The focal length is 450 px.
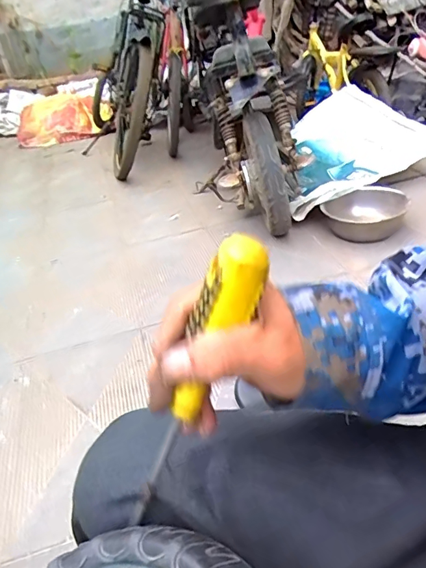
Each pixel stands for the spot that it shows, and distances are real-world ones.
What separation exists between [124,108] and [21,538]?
2032mm

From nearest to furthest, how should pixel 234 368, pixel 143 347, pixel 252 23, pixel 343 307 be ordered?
pixel 234 368 → pixel 343 307 → pixel 143 347 → pixel 252 23

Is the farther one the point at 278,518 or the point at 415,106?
the point at 415,106

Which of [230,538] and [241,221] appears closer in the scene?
[230,538]

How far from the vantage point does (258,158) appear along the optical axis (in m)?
1.305

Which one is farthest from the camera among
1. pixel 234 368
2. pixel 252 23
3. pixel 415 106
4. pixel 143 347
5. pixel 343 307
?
pixel 415 106

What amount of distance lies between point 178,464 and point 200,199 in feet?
5.318

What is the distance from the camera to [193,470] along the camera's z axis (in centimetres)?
29.8

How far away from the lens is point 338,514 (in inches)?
11.54

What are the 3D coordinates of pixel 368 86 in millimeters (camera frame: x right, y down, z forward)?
(688, -872, 1985)

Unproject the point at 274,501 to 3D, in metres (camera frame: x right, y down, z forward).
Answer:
(0.041, 0.144, 0.297)

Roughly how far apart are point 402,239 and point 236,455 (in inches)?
48.11

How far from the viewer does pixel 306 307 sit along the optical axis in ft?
0.840

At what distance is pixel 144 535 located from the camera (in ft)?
0.836

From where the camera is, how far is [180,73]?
89.99 inches

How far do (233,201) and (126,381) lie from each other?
3.017 feet

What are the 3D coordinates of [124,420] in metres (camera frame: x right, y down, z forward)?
(-0.070, 0.109, 0.357)

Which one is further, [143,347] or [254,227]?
[254,227]

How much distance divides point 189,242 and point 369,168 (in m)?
0.761

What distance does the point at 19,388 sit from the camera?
3.348ft

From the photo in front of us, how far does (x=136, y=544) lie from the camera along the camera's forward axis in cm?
25.0

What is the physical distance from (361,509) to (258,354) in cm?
15.0

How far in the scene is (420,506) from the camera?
282 mm
